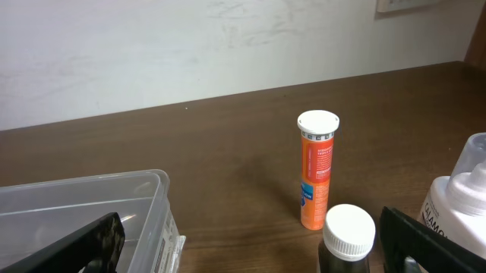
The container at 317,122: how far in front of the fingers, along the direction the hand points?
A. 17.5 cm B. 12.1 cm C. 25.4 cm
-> B
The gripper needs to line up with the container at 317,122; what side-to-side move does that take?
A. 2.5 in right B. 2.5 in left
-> A
